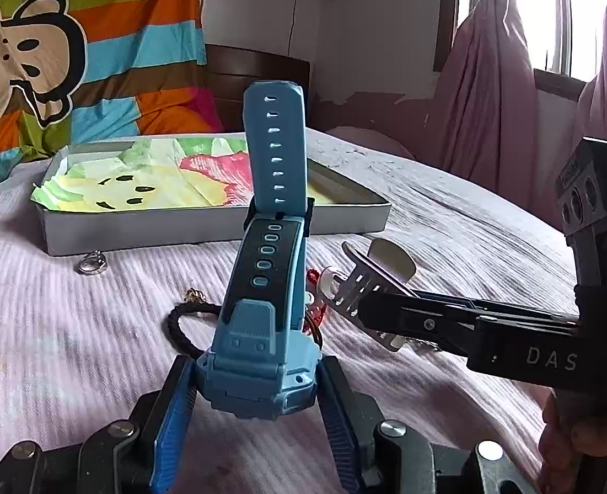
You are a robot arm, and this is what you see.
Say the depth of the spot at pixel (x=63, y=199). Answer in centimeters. 26.0 cm
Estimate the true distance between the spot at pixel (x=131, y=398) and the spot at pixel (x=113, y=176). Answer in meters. 0.323 m
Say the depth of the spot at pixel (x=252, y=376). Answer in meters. 0.091 m
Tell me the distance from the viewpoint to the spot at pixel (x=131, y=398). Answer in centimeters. 11.9 cm
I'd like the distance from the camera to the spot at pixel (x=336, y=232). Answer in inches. 13.2 in
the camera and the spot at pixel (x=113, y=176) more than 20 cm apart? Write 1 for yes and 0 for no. 1
